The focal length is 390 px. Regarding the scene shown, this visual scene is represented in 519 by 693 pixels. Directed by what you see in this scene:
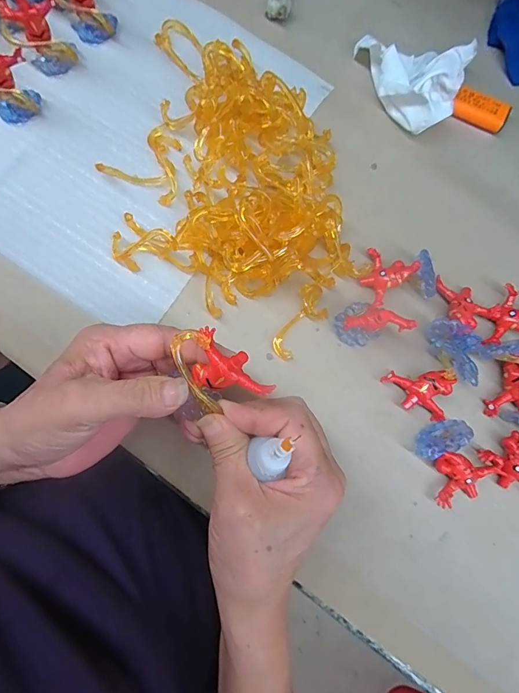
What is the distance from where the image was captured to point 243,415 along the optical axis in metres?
0.216

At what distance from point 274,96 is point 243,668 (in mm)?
375

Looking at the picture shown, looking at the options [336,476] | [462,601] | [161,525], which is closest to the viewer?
[336,476]

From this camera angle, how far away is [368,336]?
0.962ft

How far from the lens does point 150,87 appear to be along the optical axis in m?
0.324

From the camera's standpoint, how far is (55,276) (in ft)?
0.969

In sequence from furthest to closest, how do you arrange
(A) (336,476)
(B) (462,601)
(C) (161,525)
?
(C) (161,525) → (B) (462,601) → (A) (336,476)

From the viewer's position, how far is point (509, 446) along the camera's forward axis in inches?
10.70

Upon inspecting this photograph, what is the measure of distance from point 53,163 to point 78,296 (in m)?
0.111

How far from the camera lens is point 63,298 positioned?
293 millimetres

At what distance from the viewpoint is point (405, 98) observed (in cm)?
31.0

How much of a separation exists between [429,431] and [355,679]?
93.6 centimetres

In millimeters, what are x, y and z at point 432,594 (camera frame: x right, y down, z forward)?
(118, 169, 266)

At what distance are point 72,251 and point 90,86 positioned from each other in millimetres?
149

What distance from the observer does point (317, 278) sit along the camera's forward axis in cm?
29.6

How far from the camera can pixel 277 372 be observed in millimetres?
290

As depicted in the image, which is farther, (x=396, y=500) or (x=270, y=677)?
(x=396, y=500)

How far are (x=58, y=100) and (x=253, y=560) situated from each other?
376 millimetres

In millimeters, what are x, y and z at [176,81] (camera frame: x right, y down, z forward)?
(-69, -222, 326)

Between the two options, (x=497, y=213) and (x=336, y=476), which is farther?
(x=497, y=213)

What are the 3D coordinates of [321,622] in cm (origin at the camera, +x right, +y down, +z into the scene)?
(14.4, 64.1, 90.6)

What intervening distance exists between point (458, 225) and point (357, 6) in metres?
0.230
